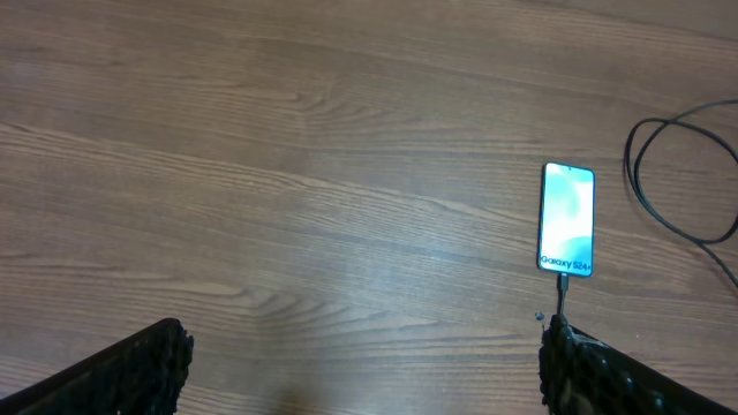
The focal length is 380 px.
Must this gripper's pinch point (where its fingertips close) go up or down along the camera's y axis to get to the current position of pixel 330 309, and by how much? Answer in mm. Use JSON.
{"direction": "down", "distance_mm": 95}

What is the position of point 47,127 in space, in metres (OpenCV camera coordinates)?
(-0.441, -0.111, 0.507)

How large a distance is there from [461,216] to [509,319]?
0.494ft

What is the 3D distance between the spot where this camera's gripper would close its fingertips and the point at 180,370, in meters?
0.047

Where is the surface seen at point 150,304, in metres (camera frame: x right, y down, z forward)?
(-0.274, 0.120, 0.464)

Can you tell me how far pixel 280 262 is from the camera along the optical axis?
48.8cm

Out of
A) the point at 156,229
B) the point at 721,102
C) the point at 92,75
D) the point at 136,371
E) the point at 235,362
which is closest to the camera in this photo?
the point at 136,371

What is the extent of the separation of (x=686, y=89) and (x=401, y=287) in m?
0.576

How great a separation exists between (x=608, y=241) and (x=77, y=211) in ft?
2.377

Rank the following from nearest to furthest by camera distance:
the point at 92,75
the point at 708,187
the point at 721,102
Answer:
the point at 92,75, the point at 708,187, the point at 721,102

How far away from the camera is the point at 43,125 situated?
508 mm

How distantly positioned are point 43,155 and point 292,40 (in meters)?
0.376

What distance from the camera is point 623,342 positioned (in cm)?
49.9

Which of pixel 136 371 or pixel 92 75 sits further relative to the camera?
pixel 92 75

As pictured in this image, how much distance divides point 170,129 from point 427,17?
42.8 centimetres

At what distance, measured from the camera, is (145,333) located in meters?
0.082

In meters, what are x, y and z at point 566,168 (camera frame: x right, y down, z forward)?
(0.288, -0.059, 0.547)

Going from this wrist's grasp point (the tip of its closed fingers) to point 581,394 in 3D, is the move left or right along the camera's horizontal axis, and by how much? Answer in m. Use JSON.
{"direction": "right", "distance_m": 0.048}

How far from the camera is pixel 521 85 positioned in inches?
23.02

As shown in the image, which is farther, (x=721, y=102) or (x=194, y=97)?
(x=721, y=102)

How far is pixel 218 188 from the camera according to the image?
0.505 m

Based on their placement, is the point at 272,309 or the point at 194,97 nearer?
the point at 272,309

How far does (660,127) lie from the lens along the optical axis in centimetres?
58.7

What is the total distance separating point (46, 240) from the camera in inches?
18.58

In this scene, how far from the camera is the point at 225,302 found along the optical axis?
47.1 cm

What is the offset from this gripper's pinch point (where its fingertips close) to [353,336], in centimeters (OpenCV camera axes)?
(-2.0, 12.7, 37.9)

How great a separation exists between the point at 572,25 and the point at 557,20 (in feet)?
0.088
